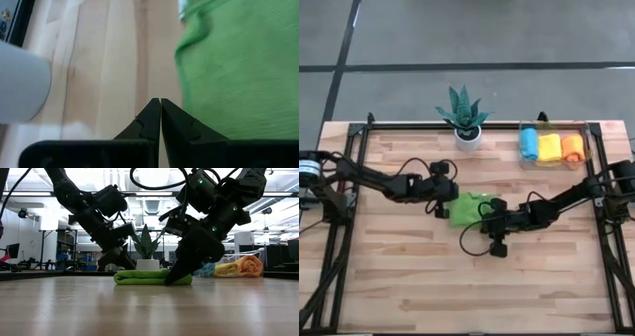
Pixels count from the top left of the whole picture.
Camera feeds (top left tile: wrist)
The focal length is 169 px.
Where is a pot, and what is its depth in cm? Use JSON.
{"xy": [7, 79], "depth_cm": 18.1}
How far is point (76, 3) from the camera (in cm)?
25.6
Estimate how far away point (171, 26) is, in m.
0.166
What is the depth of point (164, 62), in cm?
15.8
